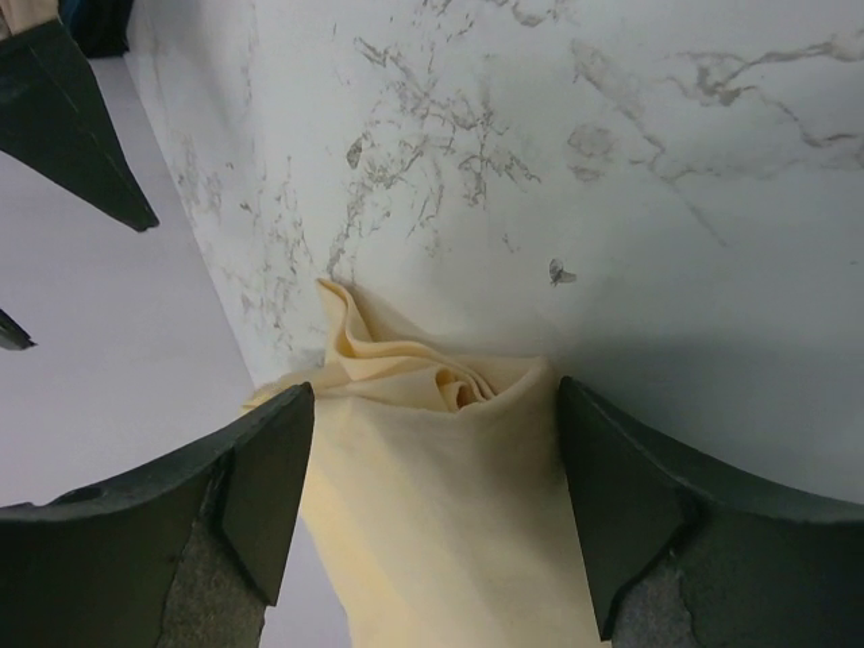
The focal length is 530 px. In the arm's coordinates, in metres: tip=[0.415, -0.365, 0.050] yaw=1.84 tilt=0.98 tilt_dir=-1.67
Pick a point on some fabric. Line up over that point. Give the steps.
Fabric: pixel (436, 512)
Going straight down, the gripper lands at: (509, 356)
Gap right in the picture ≈ 0.007 m (measured parallel to the ground, though from here the point appears left of the landing spot)
Gap up in the picture ≈ -0.043 m
Picture right, in the arm's axes = (cos(yaw), sin(yaw)) = (cos(1.84), sin(1.84)) = (-0.266, 0.964)
Picture up, in the arm's axes = (-sin(yaw), cos(yaw)) = (-0.964, -0.266)
Move = gap right × picture right + gap up × picture up = 0.007 × (-0.266, 0.964) + (-0.043) × (-0.964, -0.266) = (0.040, 0.018) m
Goal = tip + move = (0.415, -0.365) + (0.040, 0.018) = (0.455, -0.347) m
Distance to move = √(0.040² + 0.018²) = 0.044 m
Lined up to begin with (within 0.02 m)? 0.044 ≥ 0.02, so no
